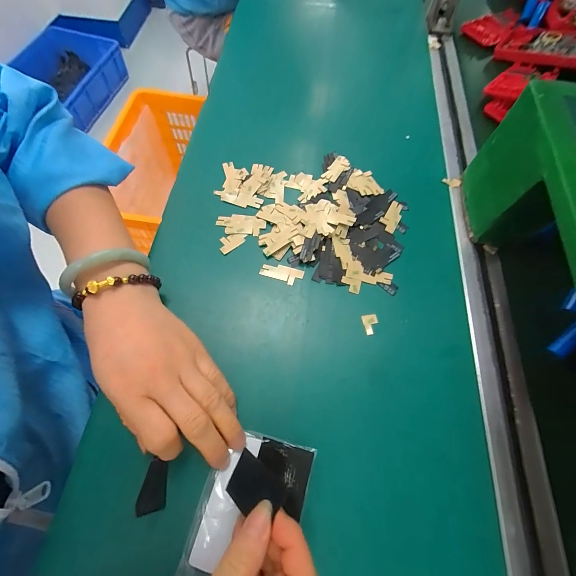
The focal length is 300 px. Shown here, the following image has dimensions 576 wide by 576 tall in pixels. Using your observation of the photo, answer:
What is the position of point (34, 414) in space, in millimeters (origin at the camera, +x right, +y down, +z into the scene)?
(-211, 105, 248)

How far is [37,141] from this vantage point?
254 millimetres

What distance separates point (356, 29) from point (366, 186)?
503 mm

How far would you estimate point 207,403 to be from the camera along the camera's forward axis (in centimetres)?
20.5

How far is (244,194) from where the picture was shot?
0.32 meters

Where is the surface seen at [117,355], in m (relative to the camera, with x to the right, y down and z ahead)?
(-0.114, 0.045, 0.200)

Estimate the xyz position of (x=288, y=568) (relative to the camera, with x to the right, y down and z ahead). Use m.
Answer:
(0.000, 0.148, 0.157)

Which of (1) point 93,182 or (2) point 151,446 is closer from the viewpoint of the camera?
(2) point 151,446

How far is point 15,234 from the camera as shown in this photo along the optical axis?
222 millimetres

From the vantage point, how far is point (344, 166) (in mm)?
337

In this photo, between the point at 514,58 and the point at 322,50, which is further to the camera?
the point at 322,50

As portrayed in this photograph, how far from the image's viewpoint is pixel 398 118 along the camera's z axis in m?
0.78

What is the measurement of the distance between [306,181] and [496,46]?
371 millimetres

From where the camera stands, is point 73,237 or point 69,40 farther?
point 69,40

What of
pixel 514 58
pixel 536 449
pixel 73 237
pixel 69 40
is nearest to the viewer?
pixel 536 449

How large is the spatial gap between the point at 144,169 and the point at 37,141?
0.93 metres

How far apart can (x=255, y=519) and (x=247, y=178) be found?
29.5 cm

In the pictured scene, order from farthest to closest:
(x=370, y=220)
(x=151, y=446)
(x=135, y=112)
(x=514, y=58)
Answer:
(x=135, y=112) → (x=514, y=58) → (x=370, y=220) → (x=151, y=446)

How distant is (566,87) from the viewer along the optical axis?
23.8cm

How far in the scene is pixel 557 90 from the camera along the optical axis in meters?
0.24

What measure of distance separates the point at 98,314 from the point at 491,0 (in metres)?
0.78

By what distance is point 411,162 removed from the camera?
0.85 meters

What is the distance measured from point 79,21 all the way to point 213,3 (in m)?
1.27
